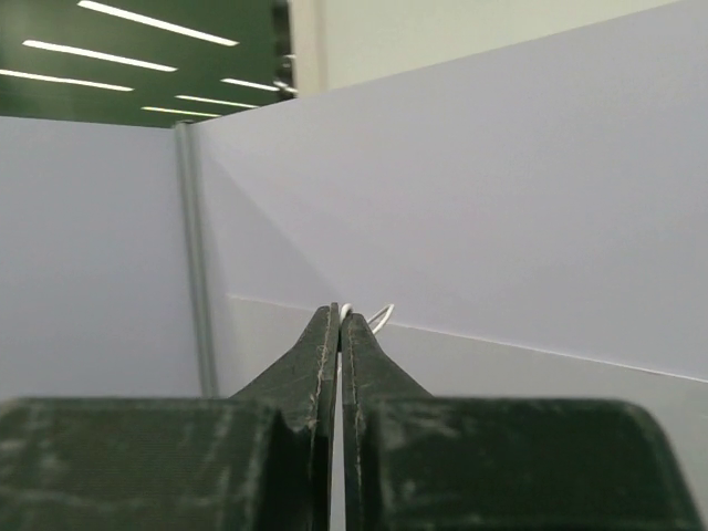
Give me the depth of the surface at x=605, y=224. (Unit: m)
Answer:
0.515 m
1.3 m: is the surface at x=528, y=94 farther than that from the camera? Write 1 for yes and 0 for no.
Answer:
0
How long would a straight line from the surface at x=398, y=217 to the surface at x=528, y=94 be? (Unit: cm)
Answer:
23.0 cm
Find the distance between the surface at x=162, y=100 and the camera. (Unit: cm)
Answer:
334.9 cm
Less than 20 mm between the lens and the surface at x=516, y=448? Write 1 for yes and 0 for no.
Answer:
0
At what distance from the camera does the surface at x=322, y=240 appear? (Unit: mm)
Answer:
781 mm
